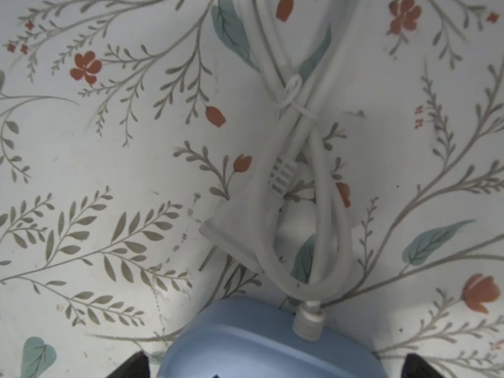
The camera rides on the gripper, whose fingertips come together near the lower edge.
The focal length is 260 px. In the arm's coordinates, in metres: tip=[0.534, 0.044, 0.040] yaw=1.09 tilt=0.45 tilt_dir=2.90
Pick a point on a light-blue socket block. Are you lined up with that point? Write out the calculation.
Light-blue socket block: pixel (280, 375)
Spot straight below the gripper: (272, 367)
Offset right in the image ≈ 0.003 m
Offset up in the image ≈ 0.001 m
Image right, in the arm's axes = (cos(yaw), sin(yaw)) = (cos(1.09), sin(1.09)) = (0.462, 0.887)
Image up, in the arm's axes = (-sin(yaw), cos(yaw)) = (-0.887, 0.462)
Move = offset right * image right + offset up * image up = 0.003 * (0.462, 0.887) + 0.001 * (-0.887, 0.462) = (0.000, 0.003) m
Goal = tip + move = (0.534, 0.044) + (0.000, 0.003) = (0.534, 0.047) m
Length of the move = sqrt(0.000^2 + 0.003^2) = 0.003 m
Lined up (within 0.02 m)? 0.003 < 0.02, so yes
